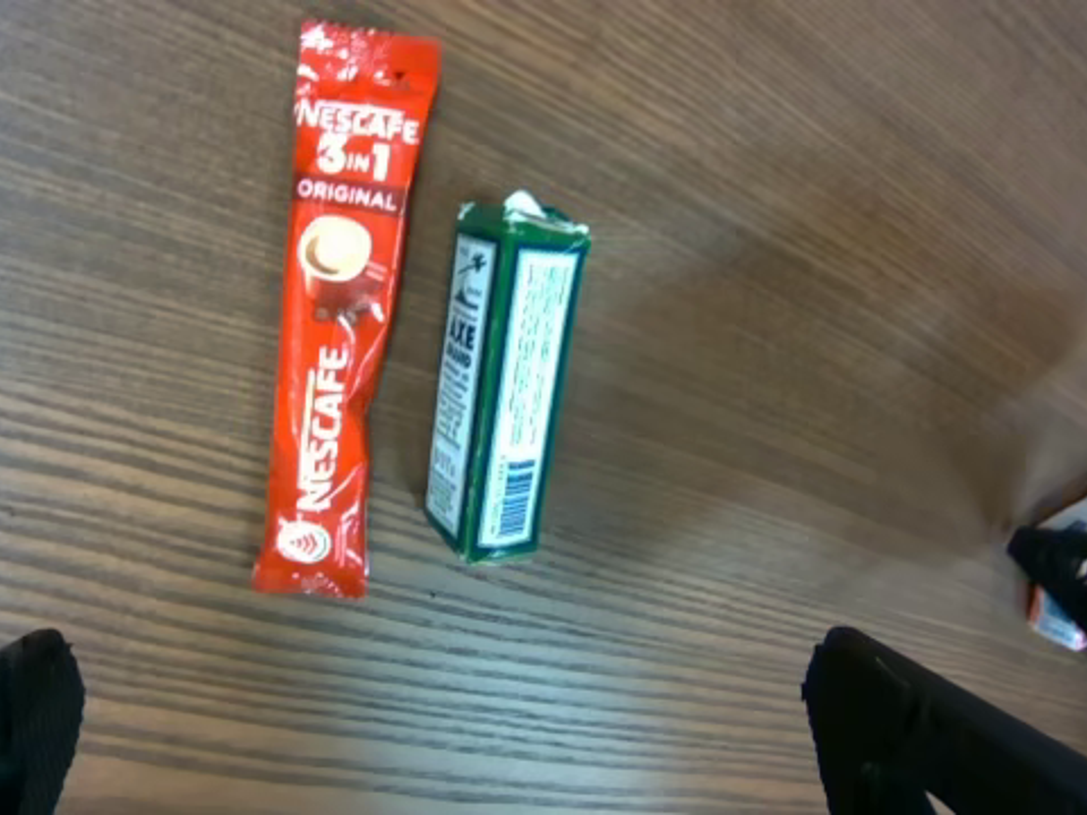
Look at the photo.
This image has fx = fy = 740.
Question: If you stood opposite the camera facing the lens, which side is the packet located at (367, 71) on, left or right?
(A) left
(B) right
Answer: B

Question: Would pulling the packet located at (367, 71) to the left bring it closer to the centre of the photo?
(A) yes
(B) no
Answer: B

